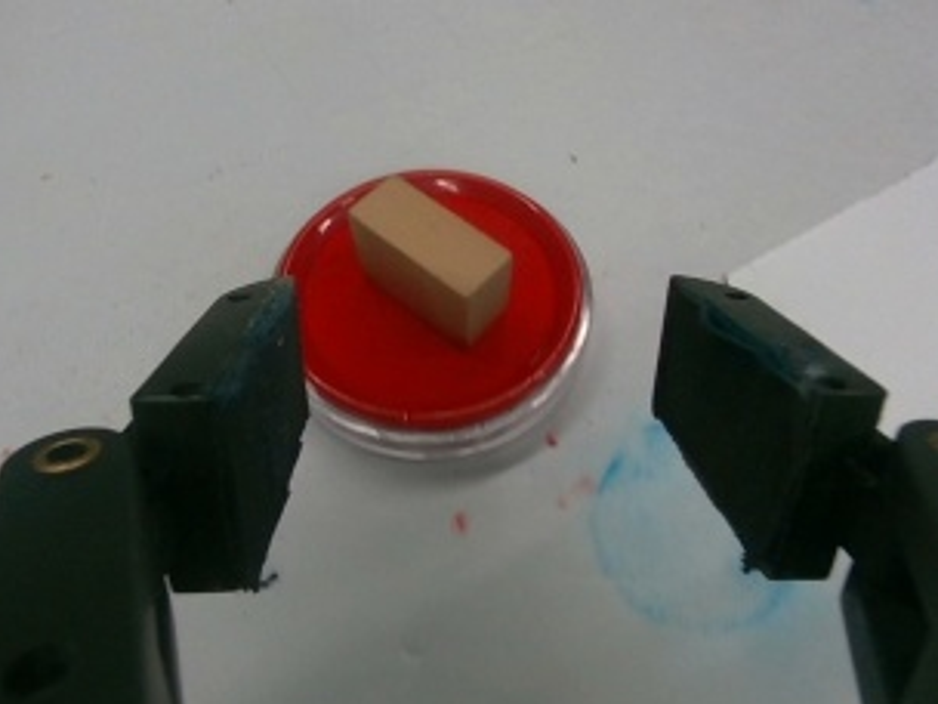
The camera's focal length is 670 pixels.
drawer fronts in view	NO
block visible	YES
